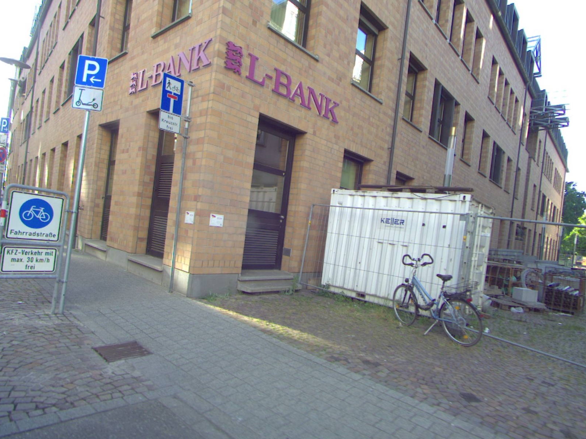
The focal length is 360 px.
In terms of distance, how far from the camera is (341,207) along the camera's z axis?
8252mm

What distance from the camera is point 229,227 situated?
6.90 metres

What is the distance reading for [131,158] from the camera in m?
8.60

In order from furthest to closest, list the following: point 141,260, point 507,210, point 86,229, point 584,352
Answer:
point 507,210, point 86,229, point 141,260, point 584,352

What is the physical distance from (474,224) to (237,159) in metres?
4.58

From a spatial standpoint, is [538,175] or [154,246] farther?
[538,175]

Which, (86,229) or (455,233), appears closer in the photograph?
(455,233)

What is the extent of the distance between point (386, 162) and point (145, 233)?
7.10 m

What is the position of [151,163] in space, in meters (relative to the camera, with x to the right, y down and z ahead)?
(-3.29, -1.24, 8.39)

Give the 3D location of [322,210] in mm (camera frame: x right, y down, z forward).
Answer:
(712, -216, 8879)

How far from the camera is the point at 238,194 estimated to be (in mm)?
7019

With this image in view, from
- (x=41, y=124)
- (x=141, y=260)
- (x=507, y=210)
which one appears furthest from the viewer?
(x=507, y=210)

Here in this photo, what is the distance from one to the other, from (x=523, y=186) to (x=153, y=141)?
27987 millimetres

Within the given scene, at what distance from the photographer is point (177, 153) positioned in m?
7.10

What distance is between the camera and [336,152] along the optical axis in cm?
923

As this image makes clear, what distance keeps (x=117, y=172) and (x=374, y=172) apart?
701 cm

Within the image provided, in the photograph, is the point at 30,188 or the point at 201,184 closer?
the point at 201,184

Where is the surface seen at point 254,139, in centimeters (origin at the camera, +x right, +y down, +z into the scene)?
(-77, -152, 720)

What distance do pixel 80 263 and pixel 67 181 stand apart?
240 inches

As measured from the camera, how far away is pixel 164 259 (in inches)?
281

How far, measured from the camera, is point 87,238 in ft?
33.7

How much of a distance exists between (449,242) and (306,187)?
3.29 m

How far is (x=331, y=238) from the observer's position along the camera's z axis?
833cm
